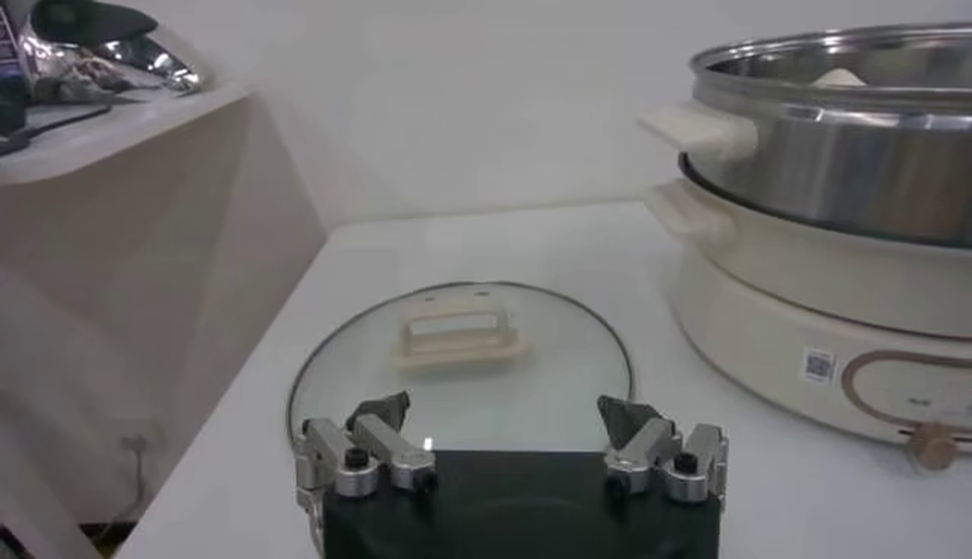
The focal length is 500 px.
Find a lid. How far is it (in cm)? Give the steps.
Location: (504, 357)
Opposite edges: (305, 363), (628, 368)
Apparent size = sqrt((628 - 305)**2 + (368 - 363)**2) = 323 px
Physical size ~ 28.1 cm
Depth = focal length * physical size / apparent size = 500 * 28.1 / 323 = 43.5 cm
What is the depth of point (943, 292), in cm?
25.6
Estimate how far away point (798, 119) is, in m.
0.264
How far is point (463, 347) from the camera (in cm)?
40.0
